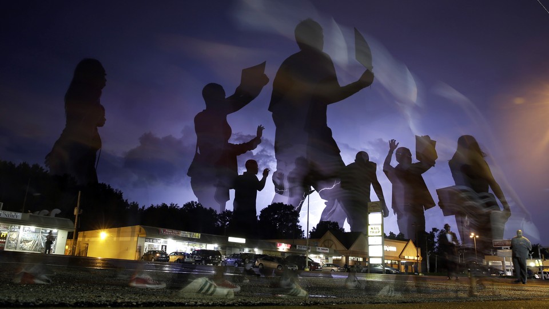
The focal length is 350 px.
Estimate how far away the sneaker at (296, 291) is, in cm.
321.9
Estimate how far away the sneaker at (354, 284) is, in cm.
474.2
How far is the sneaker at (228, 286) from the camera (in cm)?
298.0
